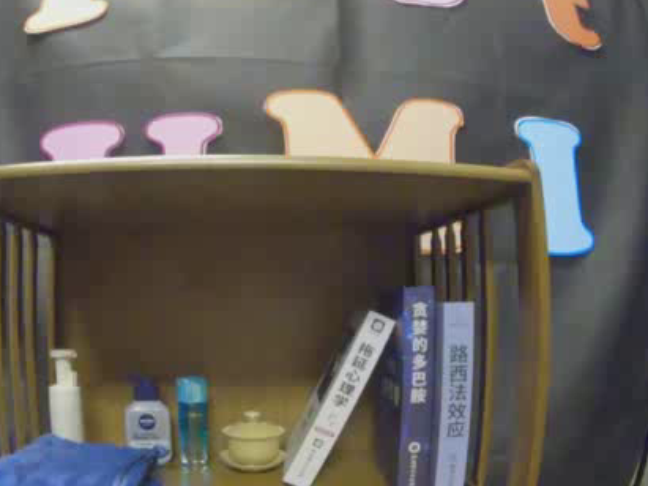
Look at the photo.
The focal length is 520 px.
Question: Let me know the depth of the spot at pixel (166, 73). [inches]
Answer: Roughly 35.6in from the viewpoint.

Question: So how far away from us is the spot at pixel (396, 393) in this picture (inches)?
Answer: The depth is 21.9in.

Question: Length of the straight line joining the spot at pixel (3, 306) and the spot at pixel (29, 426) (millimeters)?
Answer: Close to 182mm.

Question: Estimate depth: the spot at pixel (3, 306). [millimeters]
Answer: I'd say 520mm.

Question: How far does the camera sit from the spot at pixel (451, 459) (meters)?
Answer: It's roughly 0.480m from the lens.

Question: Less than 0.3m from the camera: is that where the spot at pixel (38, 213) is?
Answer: No.

